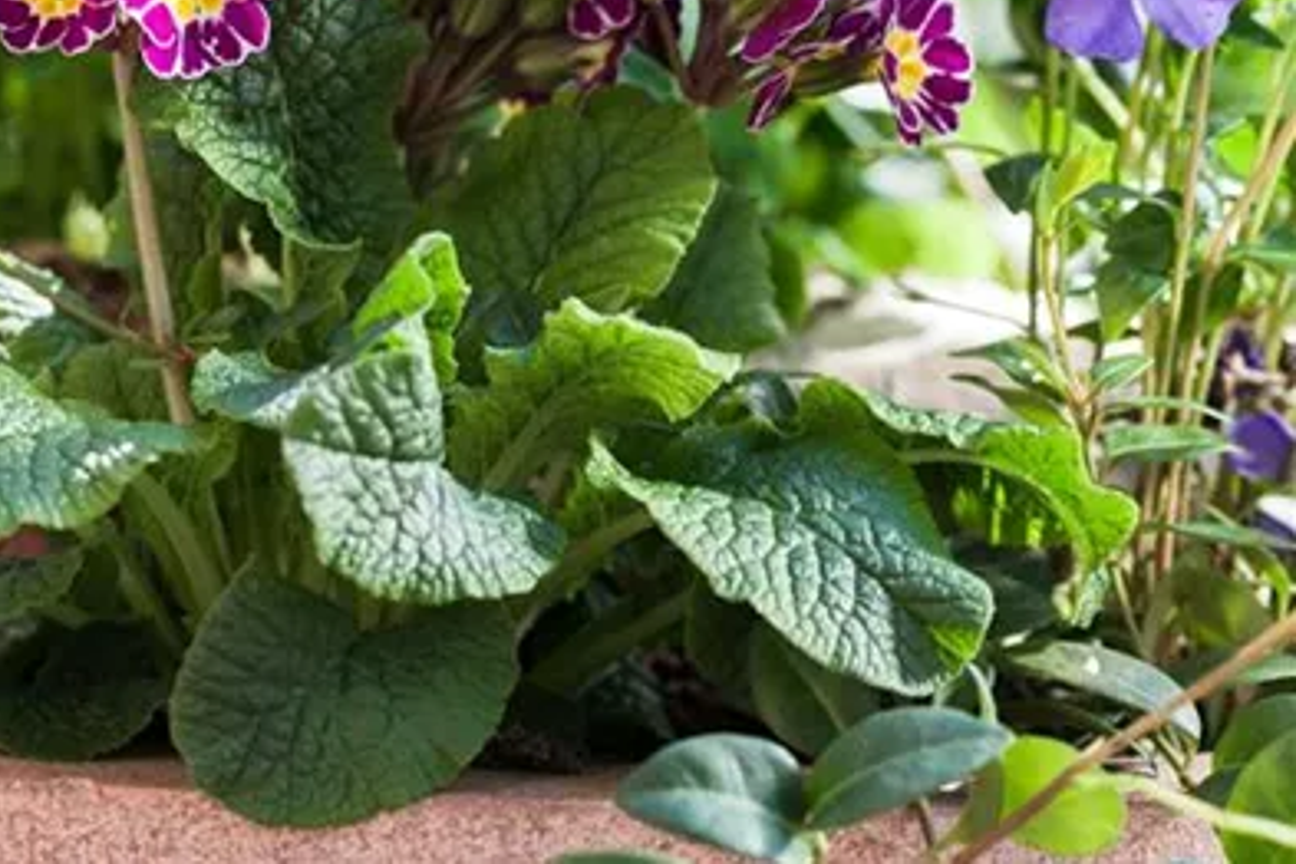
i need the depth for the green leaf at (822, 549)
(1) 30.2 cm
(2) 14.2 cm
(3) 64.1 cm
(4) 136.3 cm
3
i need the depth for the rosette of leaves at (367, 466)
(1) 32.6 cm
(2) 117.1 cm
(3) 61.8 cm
3
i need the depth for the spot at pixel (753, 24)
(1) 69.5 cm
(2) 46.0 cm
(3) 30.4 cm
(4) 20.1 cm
1
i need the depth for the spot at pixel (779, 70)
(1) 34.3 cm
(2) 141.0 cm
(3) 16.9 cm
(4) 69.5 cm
4
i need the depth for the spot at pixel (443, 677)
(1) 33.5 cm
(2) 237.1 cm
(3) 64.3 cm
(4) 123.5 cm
3
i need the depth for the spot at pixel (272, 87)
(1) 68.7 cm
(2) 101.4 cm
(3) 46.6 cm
1
